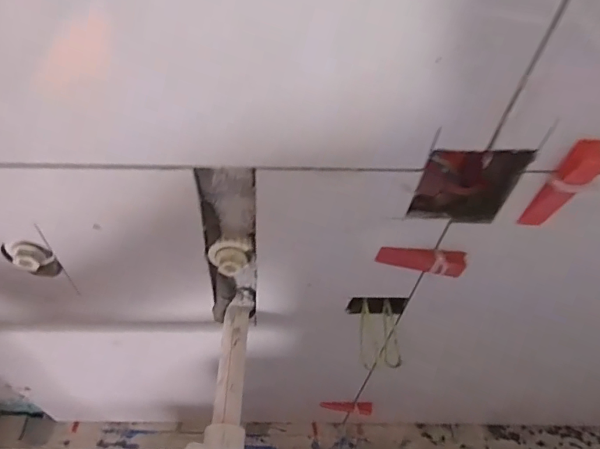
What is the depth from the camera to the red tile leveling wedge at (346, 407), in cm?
69.9
